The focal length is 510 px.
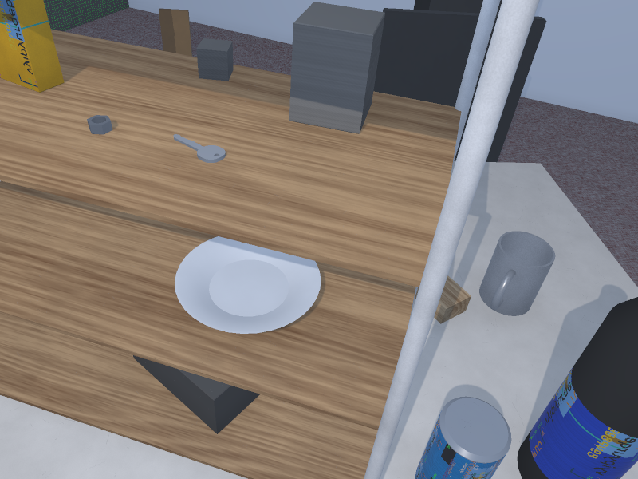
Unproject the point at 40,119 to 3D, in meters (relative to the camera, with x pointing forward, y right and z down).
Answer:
(0.412, -0.227, -0.098)

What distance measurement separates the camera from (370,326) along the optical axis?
48.7 cm

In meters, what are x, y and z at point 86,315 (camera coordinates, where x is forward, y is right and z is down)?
(0.470, -0.216, 0.071)

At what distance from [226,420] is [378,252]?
0.34 m

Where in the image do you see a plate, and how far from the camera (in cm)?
(245, 286), 50.9 cm

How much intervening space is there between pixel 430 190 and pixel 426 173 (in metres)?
0.02

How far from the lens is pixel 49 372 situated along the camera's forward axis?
23.95 inches

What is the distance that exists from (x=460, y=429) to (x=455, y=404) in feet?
0.09

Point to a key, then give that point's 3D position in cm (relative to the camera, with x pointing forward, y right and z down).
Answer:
(203,152), at (38.8, -8.8, -6.7)

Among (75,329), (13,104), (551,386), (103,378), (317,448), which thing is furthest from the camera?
(551,386)

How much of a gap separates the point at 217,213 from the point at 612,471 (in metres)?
0.43

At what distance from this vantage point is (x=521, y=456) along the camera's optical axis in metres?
0.56

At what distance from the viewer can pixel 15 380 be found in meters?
0.60

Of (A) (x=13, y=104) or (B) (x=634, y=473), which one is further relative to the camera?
(B) (x=634, y=473)

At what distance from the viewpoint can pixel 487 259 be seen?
83.8 cm

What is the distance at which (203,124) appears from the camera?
426 mm

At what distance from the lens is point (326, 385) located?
0.43 m

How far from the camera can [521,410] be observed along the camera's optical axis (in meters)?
0.62

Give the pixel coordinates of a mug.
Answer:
(516, 272)

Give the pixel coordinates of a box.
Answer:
(334, 65)

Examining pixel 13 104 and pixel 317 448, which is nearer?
pixel 13 104
